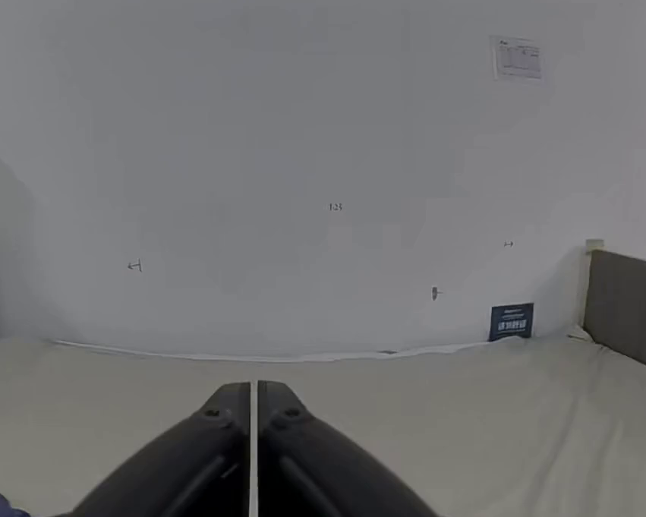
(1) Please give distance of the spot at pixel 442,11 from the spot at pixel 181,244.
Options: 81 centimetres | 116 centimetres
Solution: 116 centimetres
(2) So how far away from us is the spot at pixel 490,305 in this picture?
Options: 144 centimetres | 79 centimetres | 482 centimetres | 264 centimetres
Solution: 144 centimetres
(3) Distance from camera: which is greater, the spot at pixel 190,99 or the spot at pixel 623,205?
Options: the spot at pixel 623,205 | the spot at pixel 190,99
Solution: the spot at pixel 623,205
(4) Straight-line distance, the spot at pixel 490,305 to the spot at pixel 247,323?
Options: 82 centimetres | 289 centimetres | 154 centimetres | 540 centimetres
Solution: 82 centimetres
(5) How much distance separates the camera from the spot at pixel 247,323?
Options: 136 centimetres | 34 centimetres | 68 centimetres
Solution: 136 centimetres
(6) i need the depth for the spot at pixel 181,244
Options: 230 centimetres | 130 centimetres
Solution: 130 centimetres
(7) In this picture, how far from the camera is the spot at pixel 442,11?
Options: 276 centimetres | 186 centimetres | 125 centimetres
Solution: 125 centimetres
